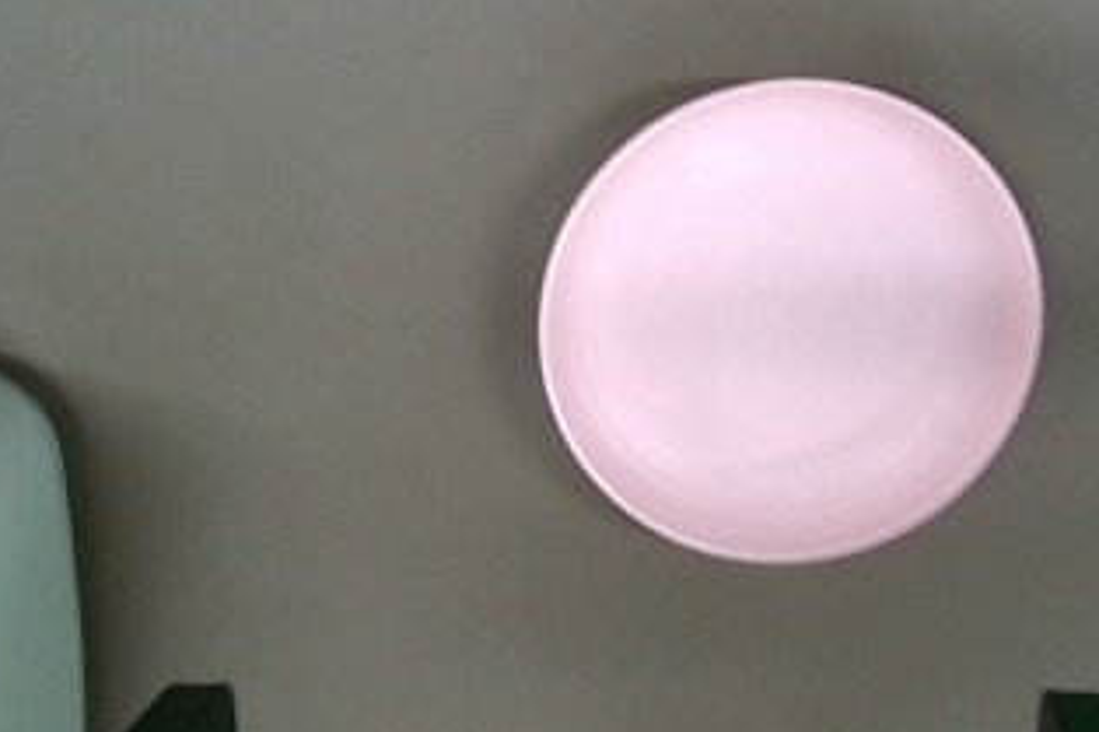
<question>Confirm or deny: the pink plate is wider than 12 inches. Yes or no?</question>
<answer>no</answer>
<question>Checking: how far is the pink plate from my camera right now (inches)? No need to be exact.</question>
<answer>22 inches</answer>
